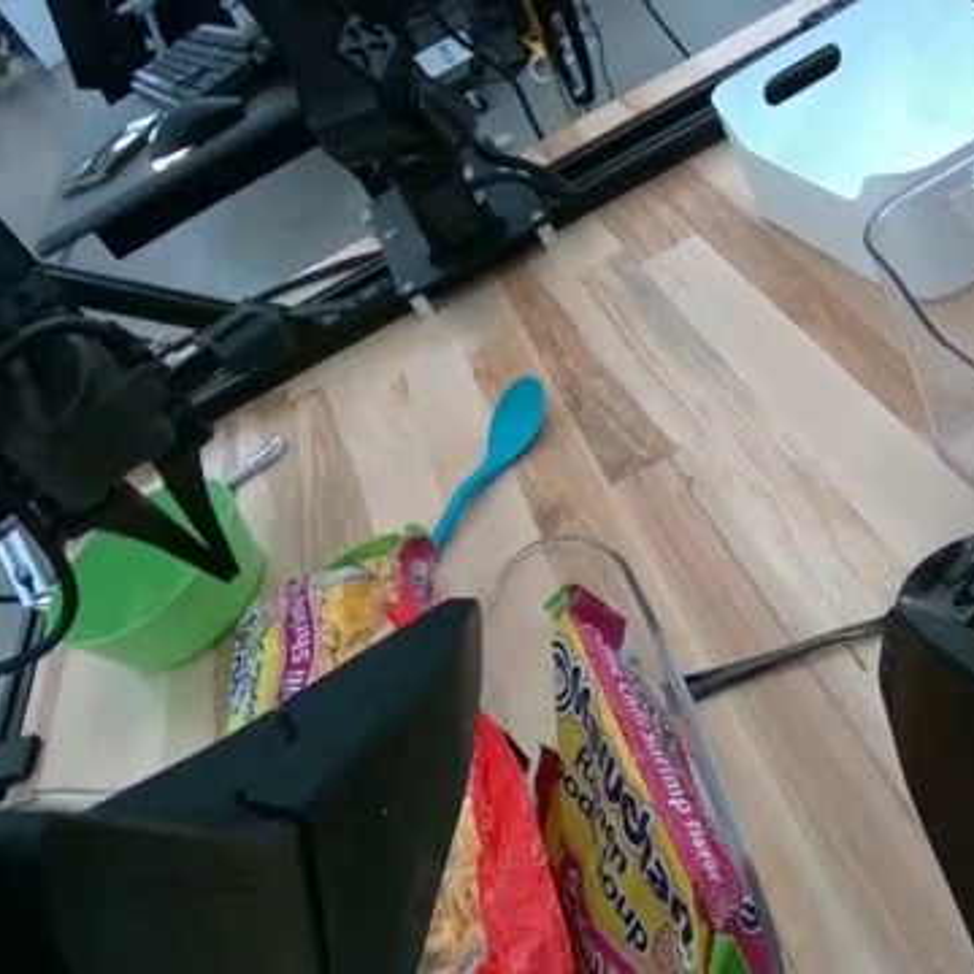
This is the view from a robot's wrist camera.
Left/right offset of the smooth turquoise plastic spoon at (515, 420) with respect to the end effector (mm)? -> left: 63
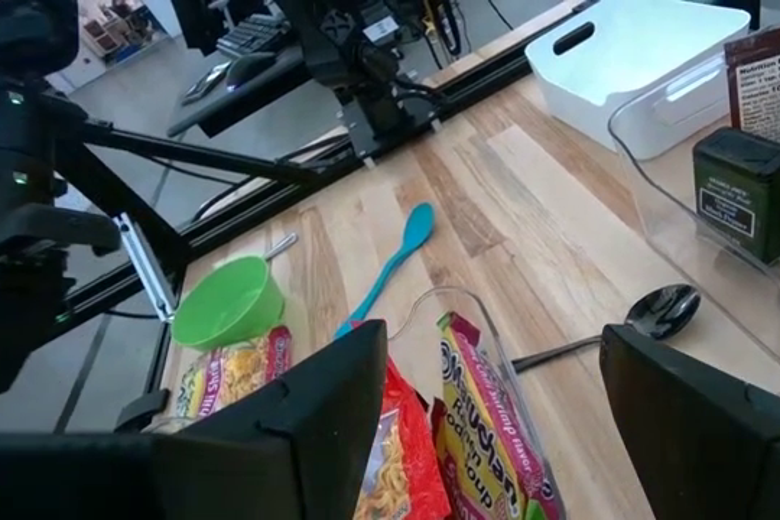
Left/right offset of the red-and-yellow noodle packet at (402, 493) with respect to the end effector (mm)? -> left: 30
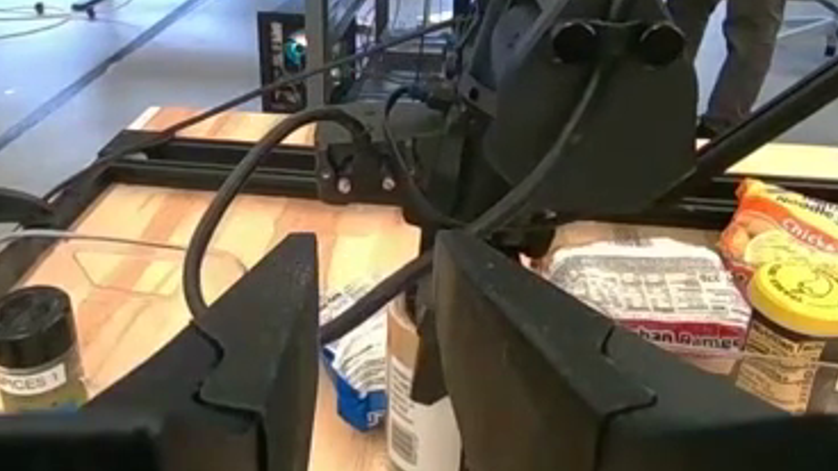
Left/right offset of the yellow-lidded jar at (802, 299) with respect to the end effector (mm)? -> right: 233
